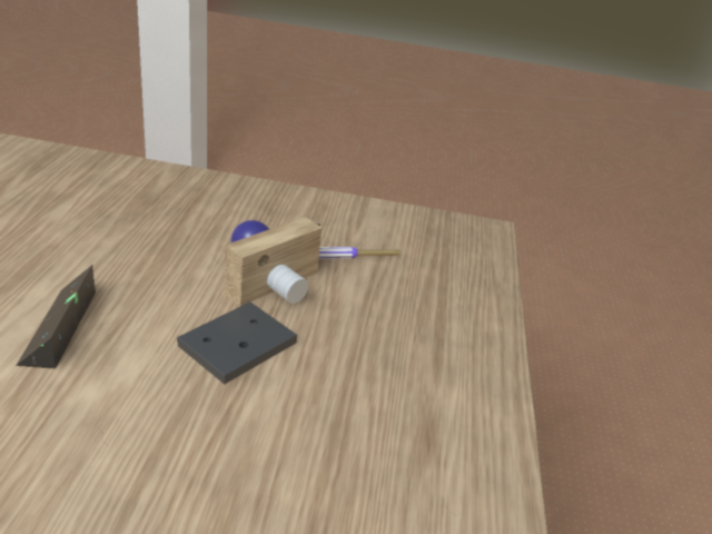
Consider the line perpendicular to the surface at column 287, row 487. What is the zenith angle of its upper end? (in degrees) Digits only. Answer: 0
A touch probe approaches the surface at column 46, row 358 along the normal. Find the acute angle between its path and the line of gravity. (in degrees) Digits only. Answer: 90
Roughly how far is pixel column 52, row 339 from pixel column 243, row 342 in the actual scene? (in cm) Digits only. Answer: 23
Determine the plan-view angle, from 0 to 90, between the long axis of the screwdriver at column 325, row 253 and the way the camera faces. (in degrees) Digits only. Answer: 74
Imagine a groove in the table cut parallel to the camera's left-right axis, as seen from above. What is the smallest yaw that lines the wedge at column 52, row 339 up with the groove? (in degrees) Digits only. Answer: 89
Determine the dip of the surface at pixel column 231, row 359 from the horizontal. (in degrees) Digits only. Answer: 0
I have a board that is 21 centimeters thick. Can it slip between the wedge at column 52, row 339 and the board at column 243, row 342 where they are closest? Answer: No
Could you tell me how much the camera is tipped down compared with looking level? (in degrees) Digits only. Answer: 33
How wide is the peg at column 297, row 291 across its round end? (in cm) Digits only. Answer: 4
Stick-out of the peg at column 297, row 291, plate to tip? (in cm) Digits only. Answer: 4
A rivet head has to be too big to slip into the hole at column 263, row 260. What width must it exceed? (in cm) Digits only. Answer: 2
